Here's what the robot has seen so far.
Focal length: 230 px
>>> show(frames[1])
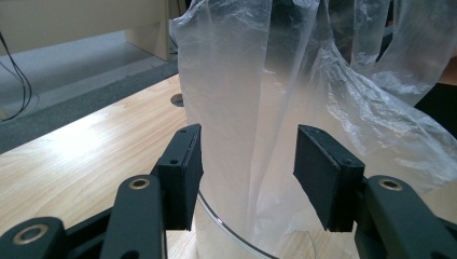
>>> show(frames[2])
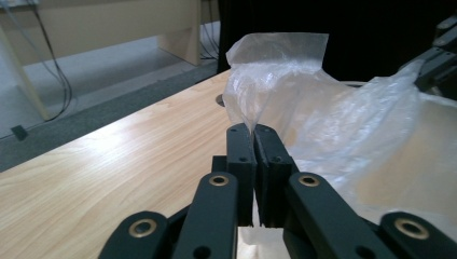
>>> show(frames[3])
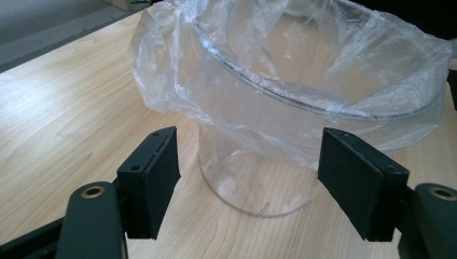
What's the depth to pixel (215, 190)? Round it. 0.24 m
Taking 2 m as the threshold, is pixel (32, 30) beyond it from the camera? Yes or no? no
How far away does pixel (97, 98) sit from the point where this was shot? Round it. 0.30 m
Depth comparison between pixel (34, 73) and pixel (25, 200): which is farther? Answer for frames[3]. pixel (34, 73)
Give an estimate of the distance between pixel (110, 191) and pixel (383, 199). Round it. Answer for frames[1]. 0.32 m
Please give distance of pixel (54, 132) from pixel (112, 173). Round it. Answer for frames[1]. 0.14 m
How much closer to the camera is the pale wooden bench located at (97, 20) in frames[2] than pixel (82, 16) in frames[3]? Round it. 0.33 m
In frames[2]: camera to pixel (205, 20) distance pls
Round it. 1.90 m
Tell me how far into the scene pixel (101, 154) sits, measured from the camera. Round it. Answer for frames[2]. 0.32 m
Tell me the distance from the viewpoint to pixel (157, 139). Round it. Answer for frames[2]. 0.35 m
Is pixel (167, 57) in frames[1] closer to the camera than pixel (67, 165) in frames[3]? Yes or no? no
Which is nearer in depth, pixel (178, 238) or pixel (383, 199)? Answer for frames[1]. pixel (383, 199)
